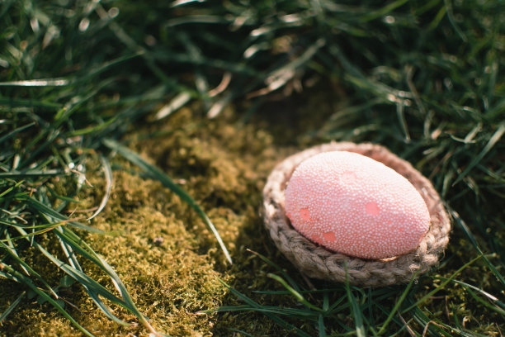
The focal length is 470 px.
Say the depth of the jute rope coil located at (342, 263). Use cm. 18.7 centimetres
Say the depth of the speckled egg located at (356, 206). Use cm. 18.3 centimetres
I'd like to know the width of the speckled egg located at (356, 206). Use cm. 3.9 centimetres
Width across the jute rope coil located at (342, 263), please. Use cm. 7.6 centimetres
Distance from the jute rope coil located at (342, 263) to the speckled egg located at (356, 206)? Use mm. 24 millimetres
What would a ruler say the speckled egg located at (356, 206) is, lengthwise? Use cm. 5.8 centimetres
